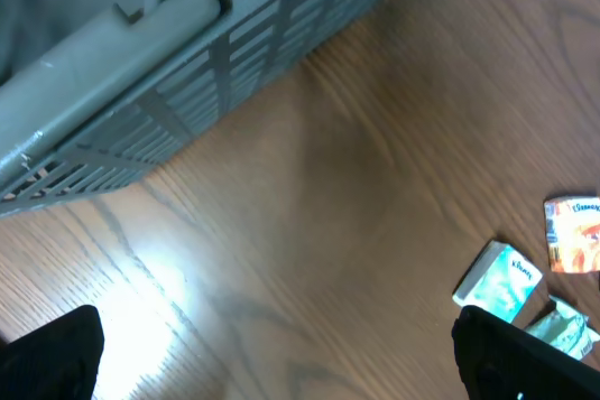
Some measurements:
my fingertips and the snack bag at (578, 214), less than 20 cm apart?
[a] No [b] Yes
a
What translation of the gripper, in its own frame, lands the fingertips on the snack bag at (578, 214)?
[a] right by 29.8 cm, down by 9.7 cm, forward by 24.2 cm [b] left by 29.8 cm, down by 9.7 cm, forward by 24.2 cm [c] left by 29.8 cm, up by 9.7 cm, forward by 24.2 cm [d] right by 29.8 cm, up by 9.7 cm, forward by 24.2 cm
a
